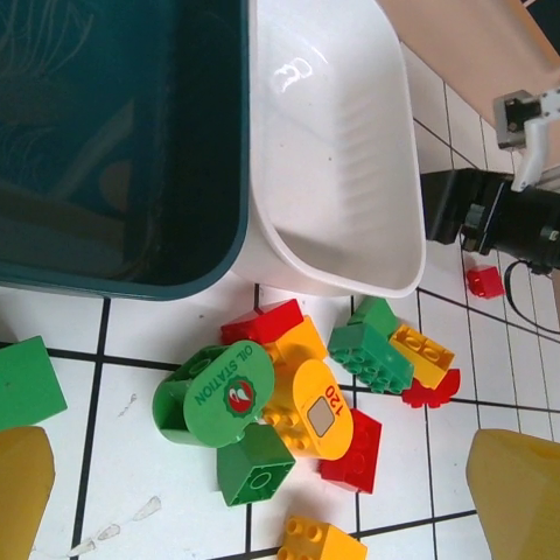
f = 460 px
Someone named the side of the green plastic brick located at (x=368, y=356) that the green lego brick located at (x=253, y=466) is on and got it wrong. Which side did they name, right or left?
Right.
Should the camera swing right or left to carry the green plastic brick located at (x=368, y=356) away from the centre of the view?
Left.
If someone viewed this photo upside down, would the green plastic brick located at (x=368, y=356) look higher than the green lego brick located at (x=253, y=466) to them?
No.
